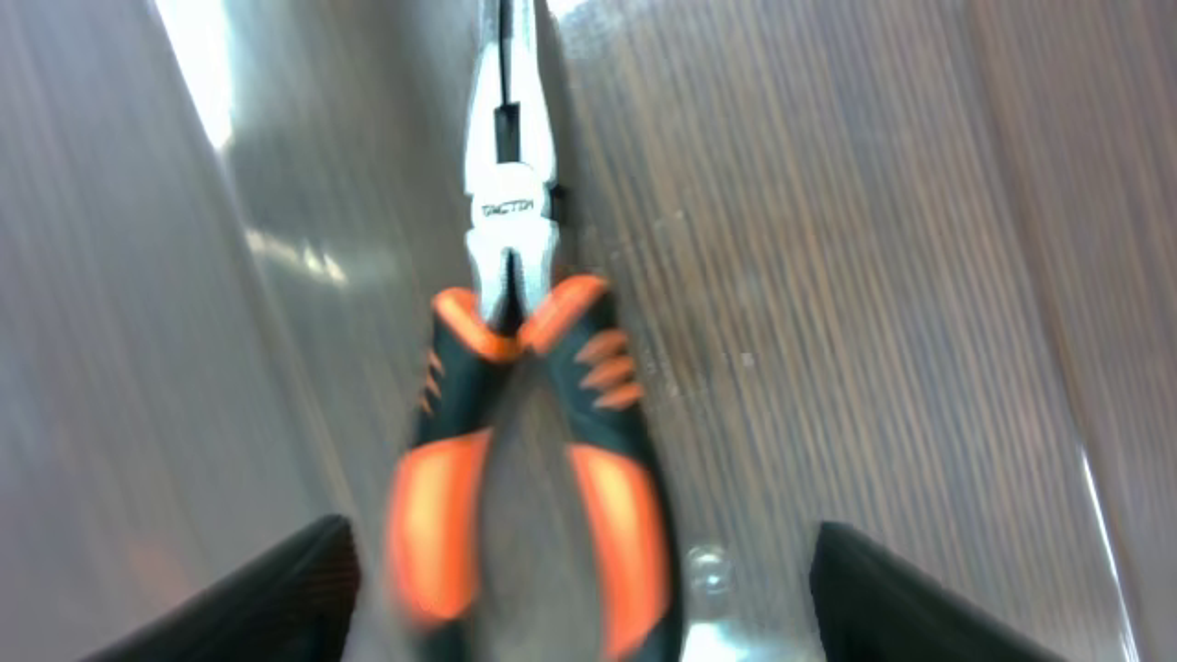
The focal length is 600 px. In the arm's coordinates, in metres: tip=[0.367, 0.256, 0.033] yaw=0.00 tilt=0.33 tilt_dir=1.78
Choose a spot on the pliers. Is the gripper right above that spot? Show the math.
Pliers: pixel (528, 315)
Going straight down, the gripper lands at: (586, 520)
Gap right in the picture ~ -0.013 m
Gap up in the picture ~ 0.035 m
Picture right, in the arm's axes = (cos(yaw), sin(yaw)) = (cos(0.00), sin(0.00)) = (1.000, 0.000)
Picture up, in the arm's axes = (-sin(yaw), cos(yaw)) = (0.000, 1.000)
Move = gap right * picture right + gap up * picture up = -0.013 * (1.000, 0.000) + 0.035 * (0.000, 1.000) = (-0.013, 0.035) m
New position = tip + move = (0.367, 0.256) + (-0.013, 0.035) = (0.354, 0.291) m
Distance to move = sqrt((-0.013)**2 + 0.035**2) = 0.037 m
Lined up (within 0.02 m)? 0.037 >= 0.02, so no
